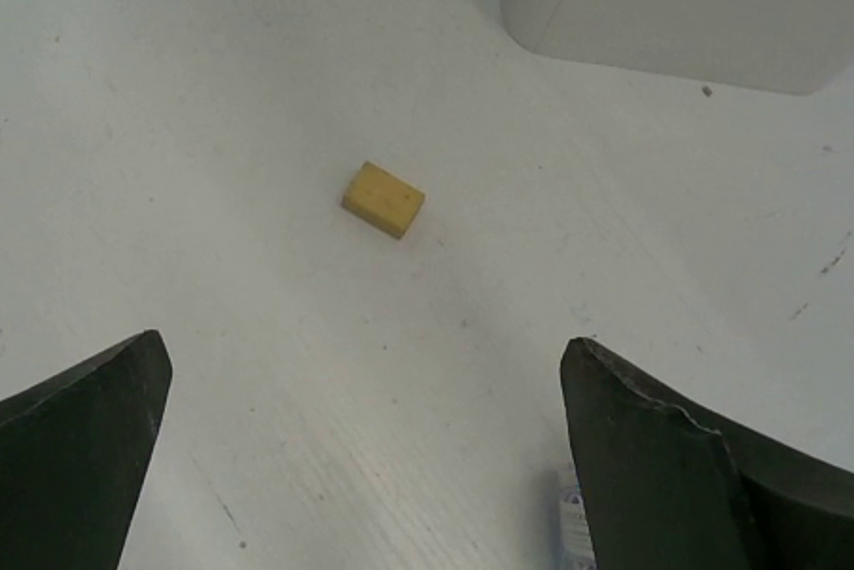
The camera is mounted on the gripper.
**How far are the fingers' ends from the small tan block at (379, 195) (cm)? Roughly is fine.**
about 19cm

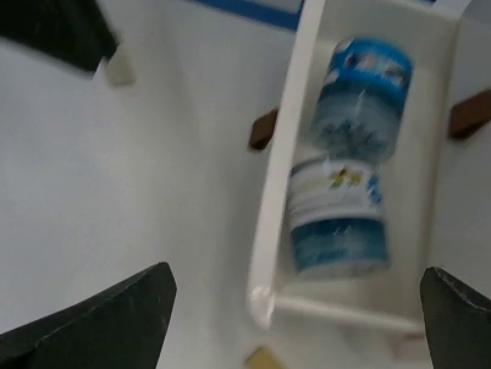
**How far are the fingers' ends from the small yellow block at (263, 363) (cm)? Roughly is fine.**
about 27cm

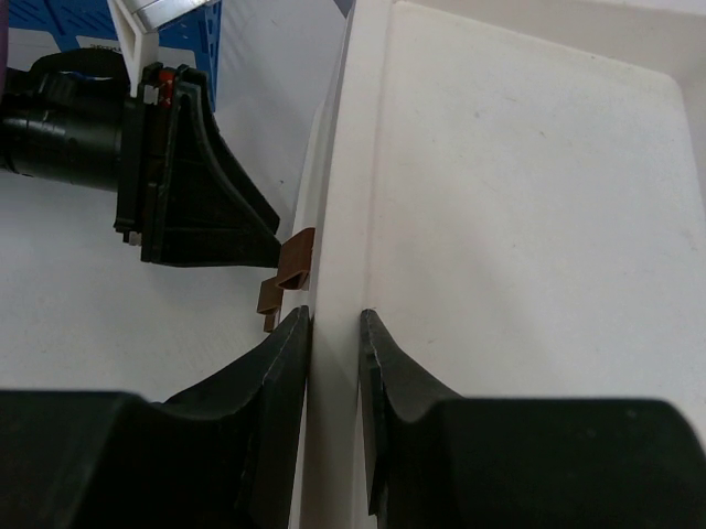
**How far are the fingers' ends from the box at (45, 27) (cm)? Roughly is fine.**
about 34cm

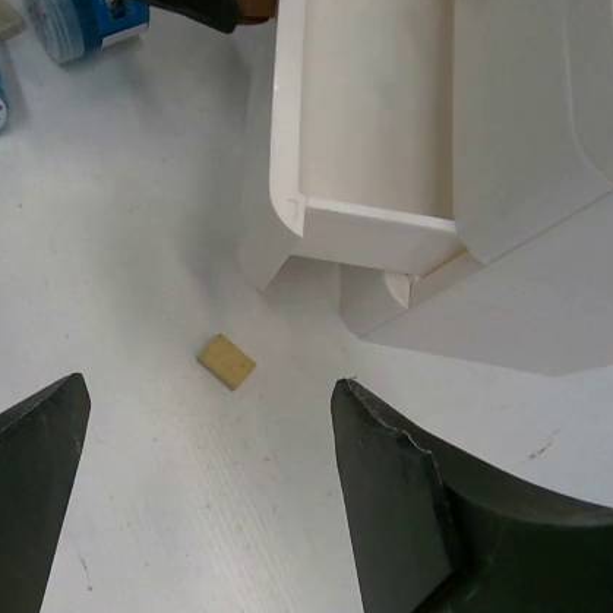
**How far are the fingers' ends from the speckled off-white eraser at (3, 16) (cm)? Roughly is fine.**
about 38cm

